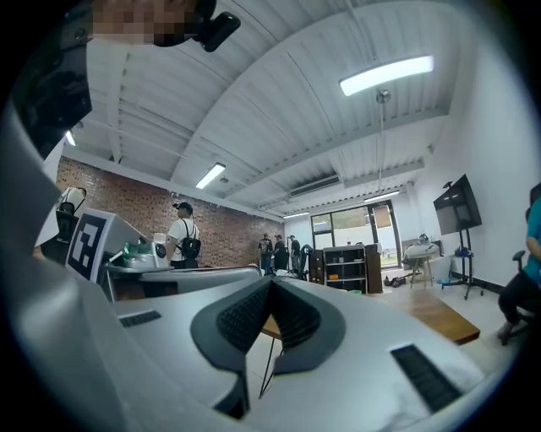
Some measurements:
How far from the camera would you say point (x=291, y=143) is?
~2.16 meters
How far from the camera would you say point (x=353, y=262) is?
~1.95 meters
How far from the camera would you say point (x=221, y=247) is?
~3.69 meters
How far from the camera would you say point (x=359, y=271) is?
~2.11 meters
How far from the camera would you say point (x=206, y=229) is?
~3.43 meters
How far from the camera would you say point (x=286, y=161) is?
~2.61 meters
